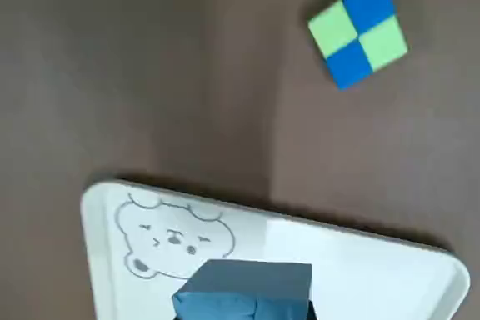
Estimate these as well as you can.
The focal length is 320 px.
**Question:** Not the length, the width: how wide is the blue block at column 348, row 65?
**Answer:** Somewhere near 2 cm.

